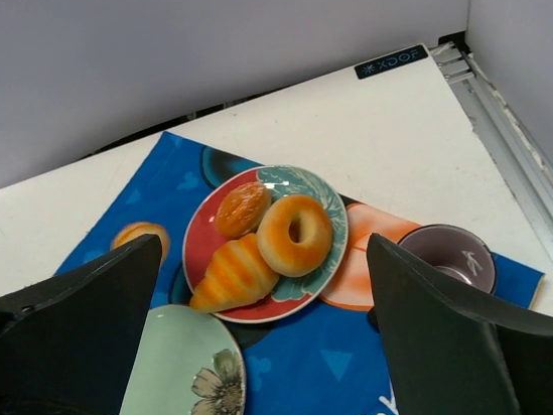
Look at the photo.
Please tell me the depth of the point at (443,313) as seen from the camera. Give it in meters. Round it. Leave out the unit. 0.08
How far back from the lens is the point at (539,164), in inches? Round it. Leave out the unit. 19
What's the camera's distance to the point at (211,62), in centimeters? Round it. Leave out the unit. 62
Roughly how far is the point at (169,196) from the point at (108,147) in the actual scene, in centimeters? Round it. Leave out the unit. 24
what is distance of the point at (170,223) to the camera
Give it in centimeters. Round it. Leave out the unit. 58
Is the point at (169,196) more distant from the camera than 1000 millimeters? No
